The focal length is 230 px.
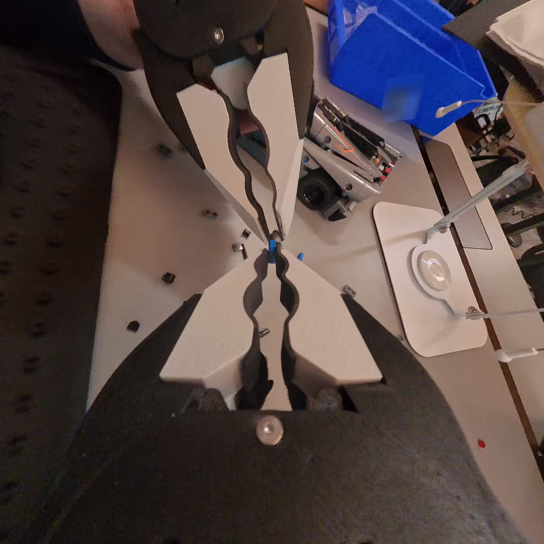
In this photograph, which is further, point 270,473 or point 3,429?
point 3,429

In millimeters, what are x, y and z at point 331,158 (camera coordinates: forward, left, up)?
(251, -66, 125)

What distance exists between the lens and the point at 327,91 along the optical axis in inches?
15.78

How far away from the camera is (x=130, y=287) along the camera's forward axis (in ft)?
0.643

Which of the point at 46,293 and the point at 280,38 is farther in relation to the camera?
the point at 46,293

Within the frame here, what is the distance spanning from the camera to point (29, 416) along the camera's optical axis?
0.448ft

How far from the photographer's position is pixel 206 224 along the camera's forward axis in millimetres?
240

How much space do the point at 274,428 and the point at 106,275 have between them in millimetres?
201

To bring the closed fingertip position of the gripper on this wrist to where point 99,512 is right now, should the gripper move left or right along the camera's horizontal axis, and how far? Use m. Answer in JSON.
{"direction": "left", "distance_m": 0.030}

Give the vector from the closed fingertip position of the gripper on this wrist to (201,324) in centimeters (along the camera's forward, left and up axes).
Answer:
(-7.3, 2.5, -3.3)

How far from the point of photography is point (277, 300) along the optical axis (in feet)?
0.793

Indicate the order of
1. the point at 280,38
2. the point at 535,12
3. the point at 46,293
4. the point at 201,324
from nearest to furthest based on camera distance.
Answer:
the point at 201,324 < the point at 280,38 < the point at 46,293 < the point at 535,12

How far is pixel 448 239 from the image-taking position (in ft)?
1.256

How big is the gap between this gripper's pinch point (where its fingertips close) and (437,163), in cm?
49.8

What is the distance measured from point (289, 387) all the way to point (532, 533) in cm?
34.9

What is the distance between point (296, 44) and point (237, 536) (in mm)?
180

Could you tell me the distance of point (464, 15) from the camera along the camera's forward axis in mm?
284

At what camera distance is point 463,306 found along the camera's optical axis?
340 millimetres

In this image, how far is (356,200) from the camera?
25.5cm

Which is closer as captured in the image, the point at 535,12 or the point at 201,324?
the point at 201,324

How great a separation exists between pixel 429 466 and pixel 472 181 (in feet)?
2.115

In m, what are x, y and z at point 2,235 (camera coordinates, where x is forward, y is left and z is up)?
(0.159, 0.187, 0.025)

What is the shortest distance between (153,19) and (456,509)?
0.204 meters

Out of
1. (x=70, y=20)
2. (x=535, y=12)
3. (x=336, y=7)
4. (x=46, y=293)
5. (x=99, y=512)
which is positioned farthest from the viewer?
(x=336, y=7)

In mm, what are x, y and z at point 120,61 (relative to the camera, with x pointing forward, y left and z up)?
(204, 135, 187)

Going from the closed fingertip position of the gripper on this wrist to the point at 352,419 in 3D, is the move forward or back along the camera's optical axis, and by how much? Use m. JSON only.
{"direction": "back", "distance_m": 0.101}

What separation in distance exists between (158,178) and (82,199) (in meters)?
0.073
